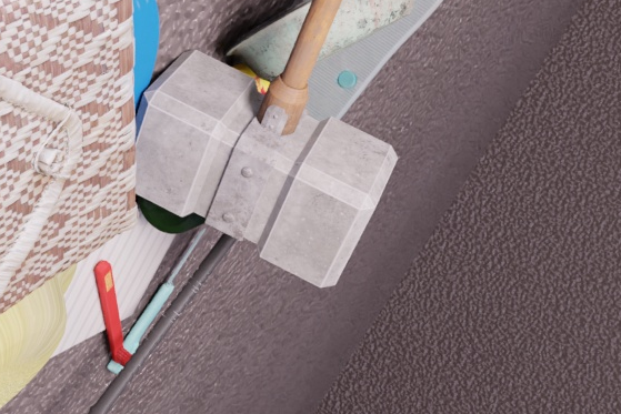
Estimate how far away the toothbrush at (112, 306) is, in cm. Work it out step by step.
Edge pixels: (99, 260), (121, 366)
True size parallel to the image plane: about 9.0 cm
Size in pixels = sqrt((121 - 99)^2 + (366 - 260)^2) = 108 px
Focal length: about 1020 px
Depth = focal length * true size / size in pixels = 1020 * 9.0 / 108 = 85.0 cm
